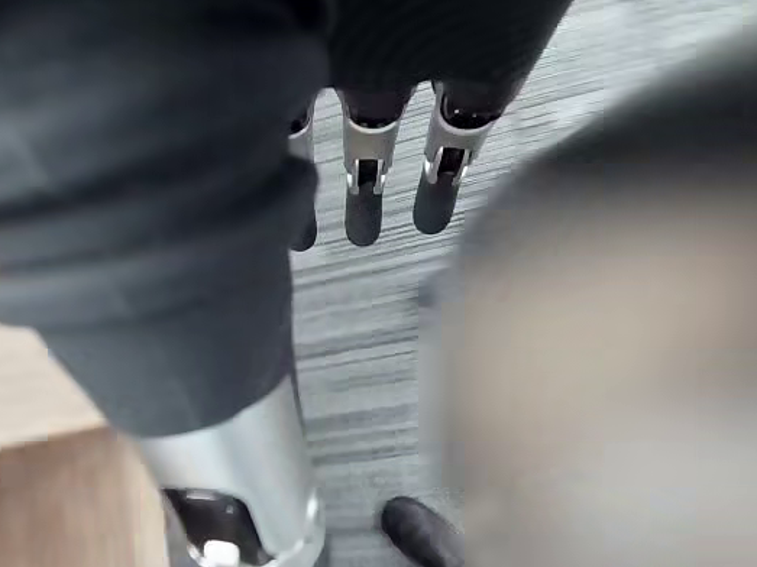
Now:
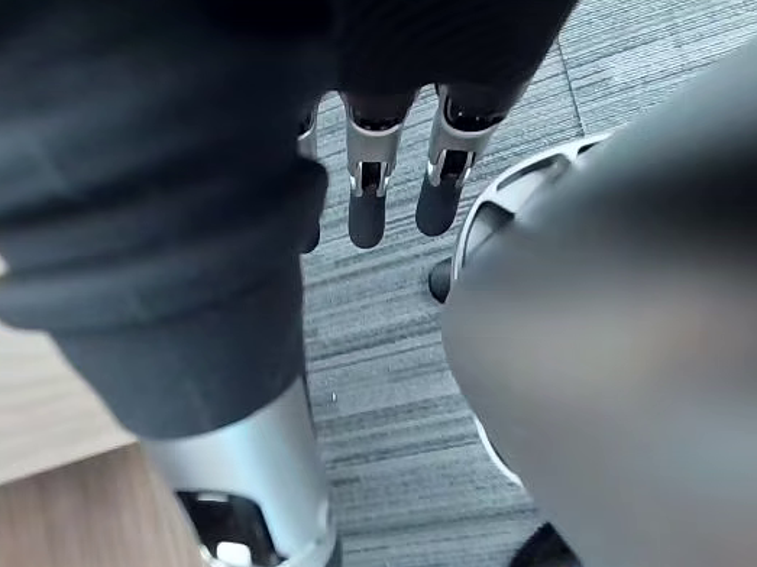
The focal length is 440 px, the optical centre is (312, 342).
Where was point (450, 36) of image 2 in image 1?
on the gripper
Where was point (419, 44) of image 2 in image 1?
on the gripper
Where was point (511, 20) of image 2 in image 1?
on the gripper
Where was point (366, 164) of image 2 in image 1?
on the gripper
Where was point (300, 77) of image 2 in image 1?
on the gripper
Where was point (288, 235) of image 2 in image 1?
on the gripper
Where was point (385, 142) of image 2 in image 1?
on the gripper
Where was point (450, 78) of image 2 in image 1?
on the gripper
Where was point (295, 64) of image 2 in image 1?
on the gripper
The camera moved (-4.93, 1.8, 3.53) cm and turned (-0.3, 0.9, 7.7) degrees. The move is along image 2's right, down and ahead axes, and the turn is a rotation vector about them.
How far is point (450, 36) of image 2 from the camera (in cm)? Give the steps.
Same point in image 1: it moves with the camera, so can't triangulate
Depth by eye ≈ 6.1 cm
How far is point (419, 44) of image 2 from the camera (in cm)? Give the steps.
Same point in image 1: it moves with the camera, so can't triangulate
Depth by eye ≈ 6.1 cm
